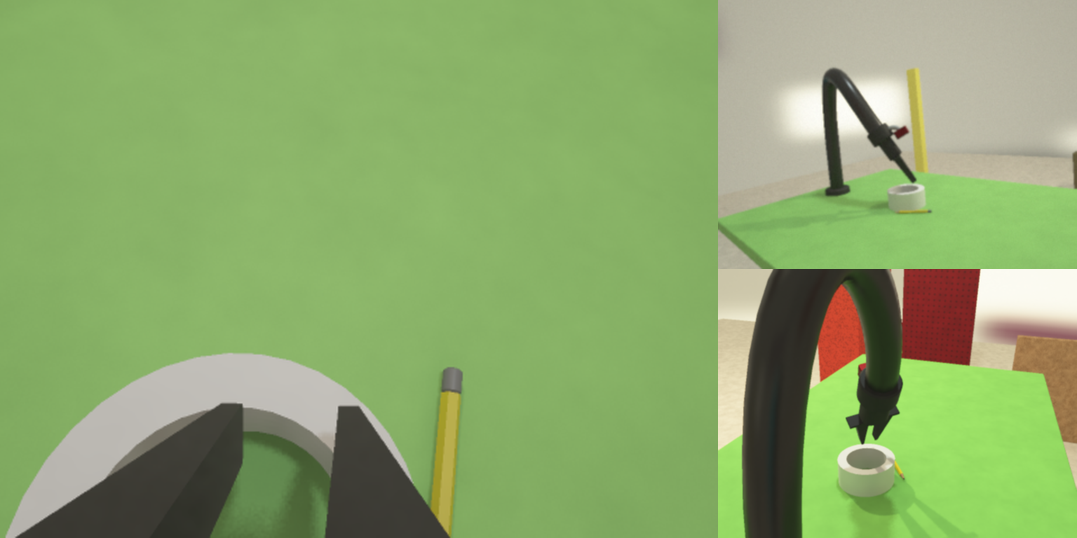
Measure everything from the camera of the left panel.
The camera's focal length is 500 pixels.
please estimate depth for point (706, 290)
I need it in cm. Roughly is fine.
approx. 24cm
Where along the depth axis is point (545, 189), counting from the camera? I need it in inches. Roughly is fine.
approx. 10in
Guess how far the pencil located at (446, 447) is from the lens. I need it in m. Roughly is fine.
approx. 0.19m
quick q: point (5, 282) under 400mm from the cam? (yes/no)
yes
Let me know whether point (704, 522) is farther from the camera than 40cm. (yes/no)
no
